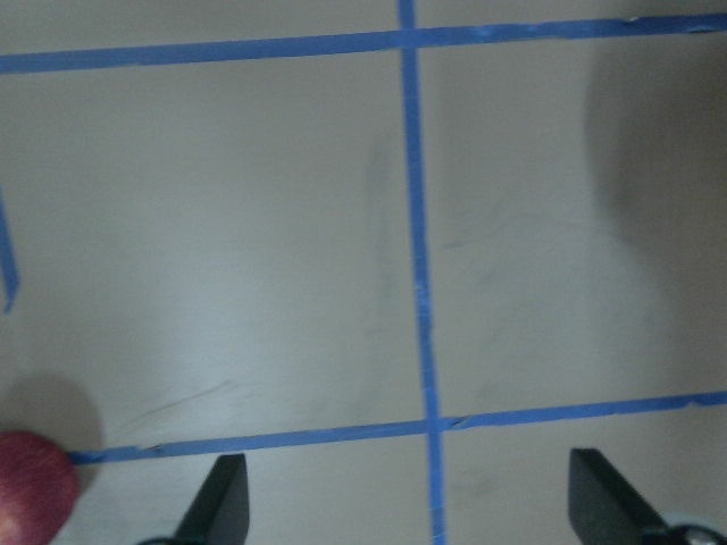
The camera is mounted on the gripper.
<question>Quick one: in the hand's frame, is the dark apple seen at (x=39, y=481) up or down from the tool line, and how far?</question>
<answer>down: 7.9 cm</answer>
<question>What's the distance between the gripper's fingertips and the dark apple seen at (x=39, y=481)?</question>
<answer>25.4 cm</answer>
